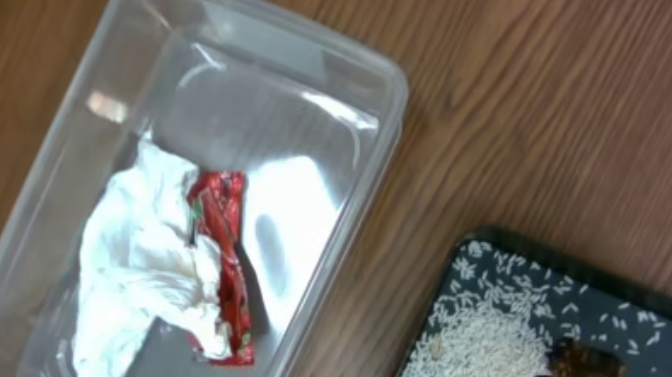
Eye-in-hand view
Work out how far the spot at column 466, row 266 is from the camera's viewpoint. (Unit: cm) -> 38.8cm
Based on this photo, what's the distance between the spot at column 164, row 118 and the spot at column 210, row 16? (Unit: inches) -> 3.9in
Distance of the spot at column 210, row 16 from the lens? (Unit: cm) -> 34.8cm
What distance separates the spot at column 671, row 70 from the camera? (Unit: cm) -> 39.3cm
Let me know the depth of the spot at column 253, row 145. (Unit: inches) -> 16.0in
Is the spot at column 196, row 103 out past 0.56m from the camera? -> No
